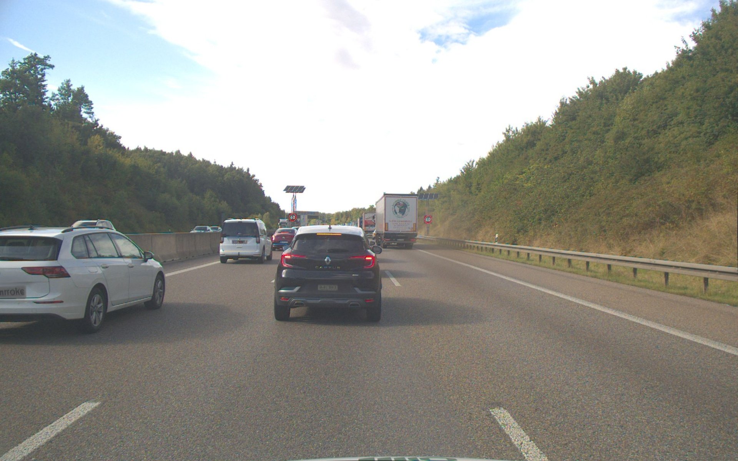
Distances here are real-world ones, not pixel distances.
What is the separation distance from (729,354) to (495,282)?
10.3m

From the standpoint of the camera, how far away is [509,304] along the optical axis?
12.8 m

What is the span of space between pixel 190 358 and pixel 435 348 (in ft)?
9.95

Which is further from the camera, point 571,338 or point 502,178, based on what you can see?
point 502,178

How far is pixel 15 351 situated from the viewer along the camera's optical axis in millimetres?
7615

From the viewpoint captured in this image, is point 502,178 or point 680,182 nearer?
point 680,182

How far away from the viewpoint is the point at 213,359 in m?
7.20

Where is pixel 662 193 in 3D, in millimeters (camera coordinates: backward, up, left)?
(-30624, 1595, -14178)

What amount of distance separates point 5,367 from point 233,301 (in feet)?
19.6

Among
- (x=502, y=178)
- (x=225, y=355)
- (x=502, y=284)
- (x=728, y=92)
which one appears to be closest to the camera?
(x=225, y=355)

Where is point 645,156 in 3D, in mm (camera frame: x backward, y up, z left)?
(-35124, 3803, -15313)

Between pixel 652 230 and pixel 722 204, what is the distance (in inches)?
113

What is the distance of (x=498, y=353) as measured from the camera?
304 inches

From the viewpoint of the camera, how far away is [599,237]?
102ft

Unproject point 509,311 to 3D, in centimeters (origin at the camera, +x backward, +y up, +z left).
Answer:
(-1177, -153, -255)

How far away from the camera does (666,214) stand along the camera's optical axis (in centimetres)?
2649

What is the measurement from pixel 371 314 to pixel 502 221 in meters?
45.7

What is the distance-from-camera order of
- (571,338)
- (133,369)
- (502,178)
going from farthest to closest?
(502,178) → (571,338) → (133,369)

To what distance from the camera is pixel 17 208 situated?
186ft

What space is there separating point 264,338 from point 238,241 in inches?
691

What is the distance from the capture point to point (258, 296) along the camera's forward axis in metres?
13.9

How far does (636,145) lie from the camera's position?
117 ft

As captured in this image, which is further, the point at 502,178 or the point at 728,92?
the point at 502,178
